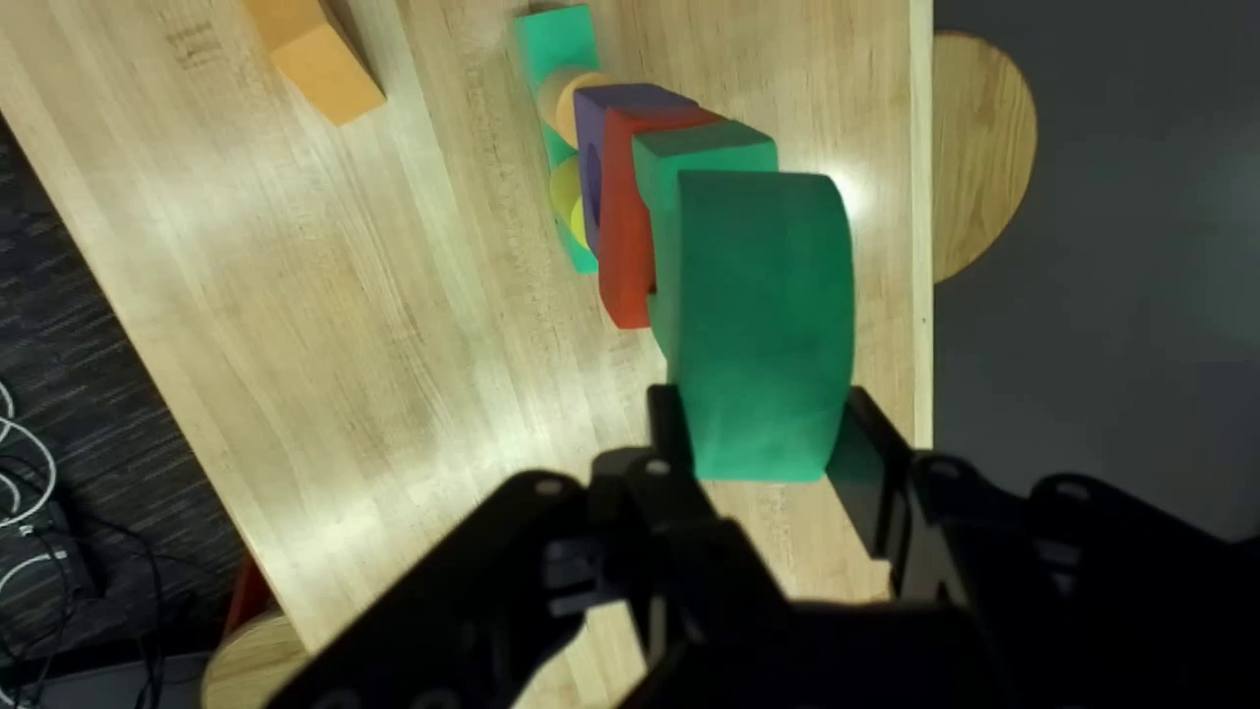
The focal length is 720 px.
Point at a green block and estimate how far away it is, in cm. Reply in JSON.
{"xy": [763, 357], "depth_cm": 15.9}
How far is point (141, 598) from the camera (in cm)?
160.4
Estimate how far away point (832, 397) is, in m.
0.160
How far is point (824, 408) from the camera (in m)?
0.160
